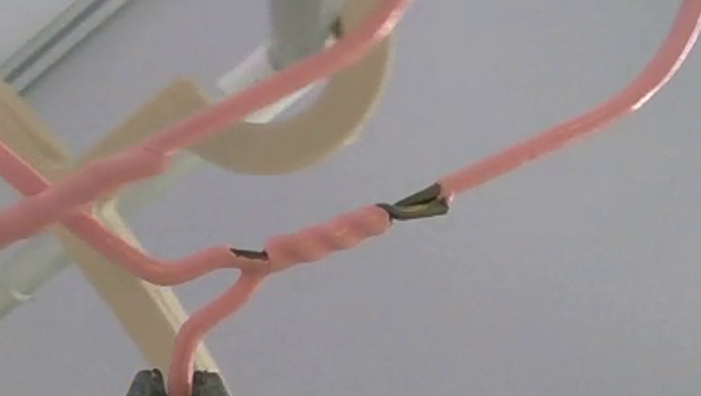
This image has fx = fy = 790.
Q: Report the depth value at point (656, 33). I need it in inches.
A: 32.1 in or so.
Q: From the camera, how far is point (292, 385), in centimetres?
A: I'd say 79.0 cm.
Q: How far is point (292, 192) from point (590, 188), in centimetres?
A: Somewhere around 28.1 cm.
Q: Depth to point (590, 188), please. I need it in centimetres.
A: It's about 81.1 cm away.
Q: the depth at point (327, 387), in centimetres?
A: Its depth is about 79.2 cm.
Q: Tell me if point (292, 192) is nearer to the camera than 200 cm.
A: yes
